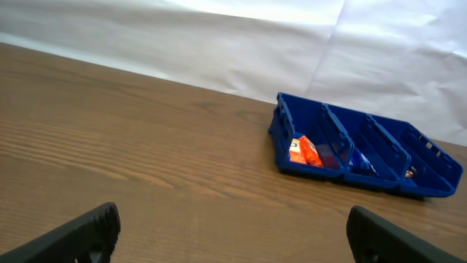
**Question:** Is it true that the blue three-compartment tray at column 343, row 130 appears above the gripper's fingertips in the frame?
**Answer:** Yes.

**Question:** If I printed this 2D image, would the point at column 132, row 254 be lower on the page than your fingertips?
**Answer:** Yes.

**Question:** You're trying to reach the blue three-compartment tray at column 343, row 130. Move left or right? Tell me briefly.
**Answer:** The answer is right.

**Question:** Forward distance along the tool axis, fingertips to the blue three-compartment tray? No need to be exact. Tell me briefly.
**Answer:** Around 0.29 m forward.

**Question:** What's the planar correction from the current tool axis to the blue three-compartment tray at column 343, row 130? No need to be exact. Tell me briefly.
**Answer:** The gripper should go 0.17 m right and 0.10 m down.

